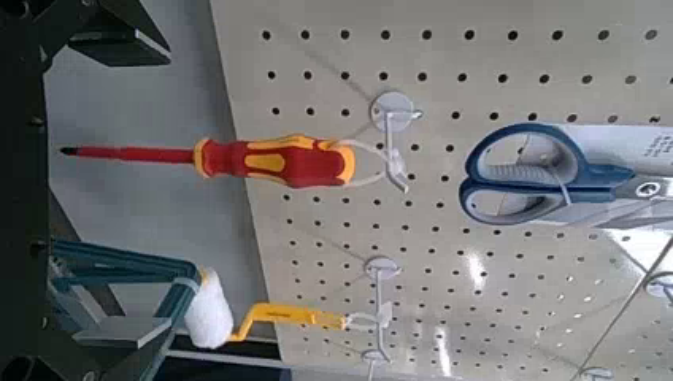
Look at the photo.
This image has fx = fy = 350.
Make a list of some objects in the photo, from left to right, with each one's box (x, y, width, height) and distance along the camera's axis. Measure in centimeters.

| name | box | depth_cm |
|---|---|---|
| red yellow screwdriver | [60, 135, 296, 54] | 20.2 |
| yellow paint roller | [184, 268, 164, 81] | 31.5 |
| beige pegboard | [213, 0, 460, 381] | 38.7 |
| white hook | [362, 349, 27, 32] | 46.7 |
| white hook | [370, 92, 54, 102] | 26.9 |
| blue scissors | [459, 124, 214, 101] | 19.4 |

